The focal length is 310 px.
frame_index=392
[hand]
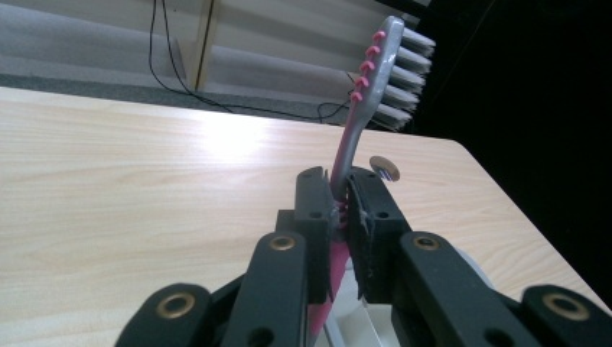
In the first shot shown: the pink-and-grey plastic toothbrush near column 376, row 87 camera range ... 0.09 meters.
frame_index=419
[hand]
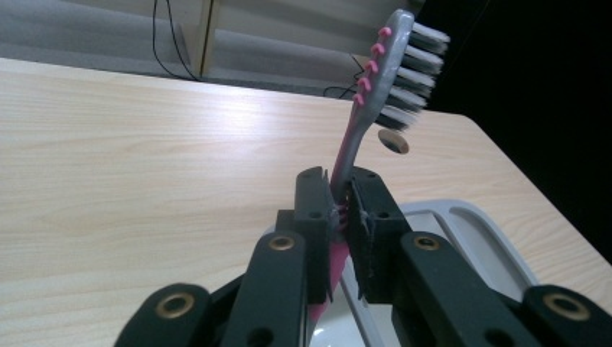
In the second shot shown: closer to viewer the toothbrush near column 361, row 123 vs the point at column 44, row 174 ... The toothbrush near column 361, row 123.
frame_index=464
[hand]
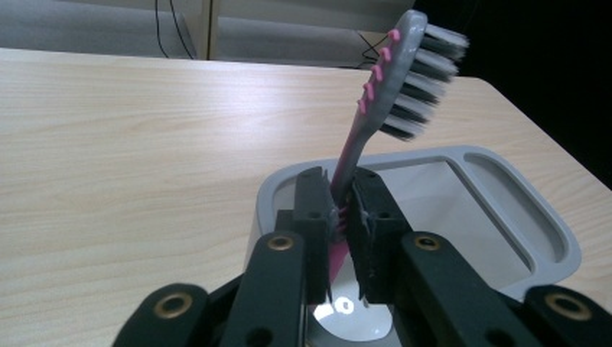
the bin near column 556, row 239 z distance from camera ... 0.15 meters.
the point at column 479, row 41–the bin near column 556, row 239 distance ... 1.35 meters.
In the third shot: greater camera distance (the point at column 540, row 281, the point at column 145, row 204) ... The point at column 145, row 204.
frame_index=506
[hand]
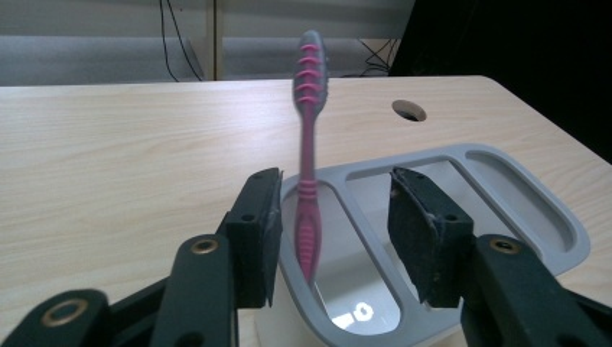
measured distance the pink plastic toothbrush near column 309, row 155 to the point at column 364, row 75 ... 1.98 meters.
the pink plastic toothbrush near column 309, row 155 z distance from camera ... 0.10 meters.
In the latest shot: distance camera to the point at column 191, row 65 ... 1.41 meters.
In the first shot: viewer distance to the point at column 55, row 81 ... 1.18 meters.
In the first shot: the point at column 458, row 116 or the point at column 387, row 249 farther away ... The point at column 458, row 116.
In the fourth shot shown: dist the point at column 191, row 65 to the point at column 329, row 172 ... 1.46 meters.
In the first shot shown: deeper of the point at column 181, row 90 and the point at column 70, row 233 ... The point at column 181, row 90.
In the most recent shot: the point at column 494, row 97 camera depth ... 0.52 meters.
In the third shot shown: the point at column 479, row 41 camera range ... 1.24 meters.
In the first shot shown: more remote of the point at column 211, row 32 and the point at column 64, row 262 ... The point at column 211, row 32.
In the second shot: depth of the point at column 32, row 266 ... 0.19 meters.
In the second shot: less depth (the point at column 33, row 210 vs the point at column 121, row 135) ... The point at column 33, row 210.
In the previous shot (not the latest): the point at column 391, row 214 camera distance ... 0.08 meters.
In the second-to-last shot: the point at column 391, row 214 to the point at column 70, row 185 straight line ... 0.23 meters.
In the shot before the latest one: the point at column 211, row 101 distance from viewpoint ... 0.32 meters.
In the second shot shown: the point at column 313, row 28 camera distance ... 1.54 meters.
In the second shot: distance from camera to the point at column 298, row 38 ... 1.55 meters.
